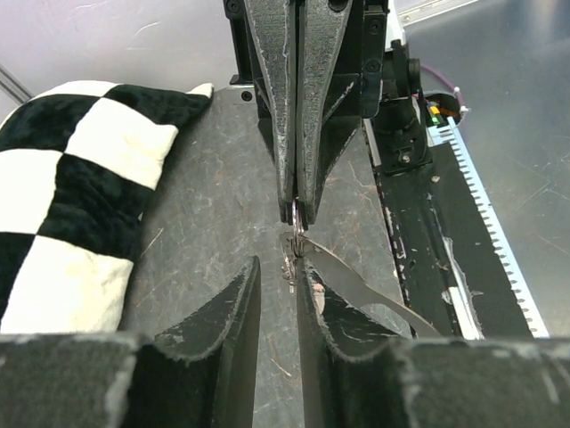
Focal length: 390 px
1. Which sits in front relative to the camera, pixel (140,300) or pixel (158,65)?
pixel (140,300)
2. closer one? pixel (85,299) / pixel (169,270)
pixel (85,299)
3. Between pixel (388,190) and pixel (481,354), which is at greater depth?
pixel (388,190)
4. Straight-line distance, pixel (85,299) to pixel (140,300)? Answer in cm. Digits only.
9.1
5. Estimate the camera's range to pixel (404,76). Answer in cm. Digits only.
48.9
